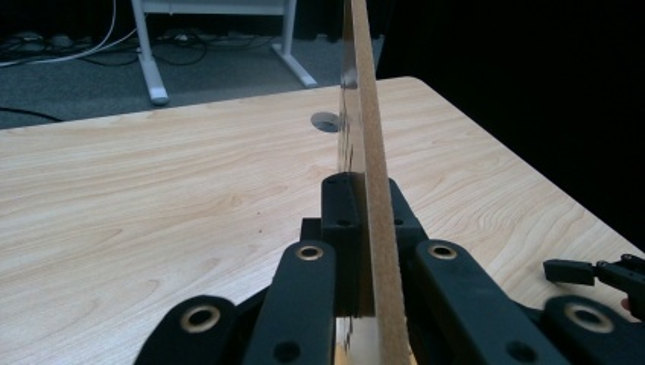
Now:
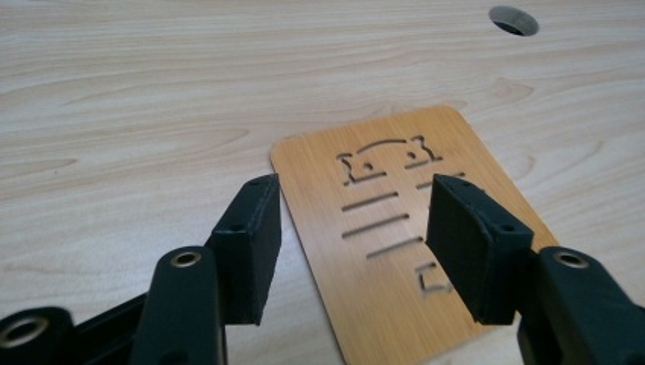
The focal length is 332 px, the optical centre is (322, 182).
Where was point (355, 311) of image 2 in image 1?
hidden
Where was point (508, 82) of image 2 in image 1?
[319, 168]
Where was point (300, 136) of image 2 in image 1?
[161, 228]
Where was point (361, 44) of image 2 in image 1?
[213, 153]
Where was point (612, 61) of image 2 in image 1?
[391, 144]
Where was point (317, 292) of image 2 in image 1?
hidden
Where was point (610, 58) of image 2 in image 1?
[390, 142]
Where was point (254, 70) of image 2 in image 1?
[127, 183]
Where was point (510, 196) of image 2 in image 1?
hidden
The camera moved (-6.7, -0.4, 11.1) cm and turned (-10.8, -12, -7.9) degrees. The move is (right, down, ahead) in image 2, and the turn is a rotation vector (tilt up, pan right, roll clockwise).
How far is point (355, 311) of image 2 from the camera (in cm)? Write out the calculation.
Match in image 1: hidden, so can't triangulate
Depth by eye ≈ 16.1 cm
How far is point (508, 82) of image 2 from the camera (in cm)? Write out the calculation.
Match in image 1: (319, 168)
Lens distortion: small
With the camera's turn undone = (319, 168) rotated by (10.8, 12, 7.9) degrees = (397, 108)
Parallax in x = 397 − 508 = -111 px
Pixels from centre = 397 − 322 = 75 px
Depth = (focal length × move right − pixels from centre × move ahead) / parallax = (332 × (-6.7) − 75 × 11.1) / (-111) = (-2224.4 − 832.5) / (-111) = -3056.9 / (-111) = 27.5 cm
